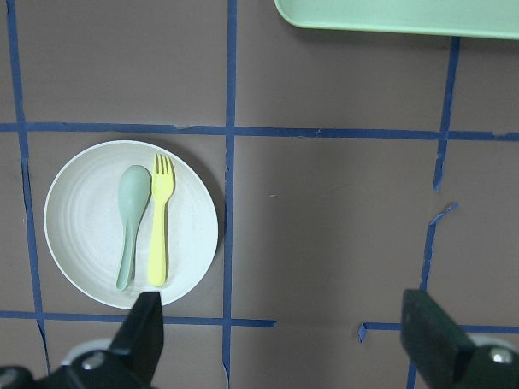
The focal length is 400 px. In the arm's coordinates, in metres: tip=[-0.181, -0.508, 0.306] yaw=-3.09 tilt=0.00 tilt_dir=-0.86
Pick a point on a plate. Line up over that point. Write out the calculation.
Plate: pixel (83, 222)
Going straight down, the gripper lands at: (268, 182)
Error right in the picture ≈ -0.221 m
Error up in the picture ≈ -0.046 m
Picture right, in the arm's axes = (cos(yaw), sin(yaw)) = (cos(-3.09), sin(-3.09)) = (-0.999, -0.052)
Picture up, in the arm's axes = (-sin(yaw), cos(yaw)) = (0.052, -0.999)
Move = error right * picture right + error up * picture up = -0.221 * (-0.999, -0.052) + (-0.046) * (0.052, -0.999) = (0.218, 0.057) m
New position = tip + move = (-0.181, -0.508) + (0.218, 0.057) = (0.037, -0.451) m
Length of the move = sqrt(0.218^2 + 0.057^2) = 0.225 m
Lined up before moving (within 0.02 m)? 0.225 >= 0.02, so no
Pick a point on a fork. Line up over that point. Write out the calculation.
Fork: pixel (162, 187)
Going straight down, the gripper lands at: (268, 182)
Error right in the picture ≈ -0.120 m
Error up in the picture ≈ -0.004 m
Picture right, in the arm's axes = (cos(yaw), sin(yaw)) = (cos(-3.09), sin(-3.09)) = (-0.999, -0.052)
Picture up, in the arm's axes = (-sin(yaw), cos(yaw)) = (0.052, -0.999)
Move = error right * picture right + error up * picture up = -0.120 * (-0.999, -0.052) + (-0.004) * (0.052, -0.999) = (0.120, 0.010) m
New position = tip + move = (-0.181, -0.508) + (0.120, 0.010) = (-0.061, -0.498) m
Length of the move = sqrt(0.120^2 + 0.010^2) = 0.120 m
Lined up before moving (within 0.02 m)? 0.120 >= 0.02, so no
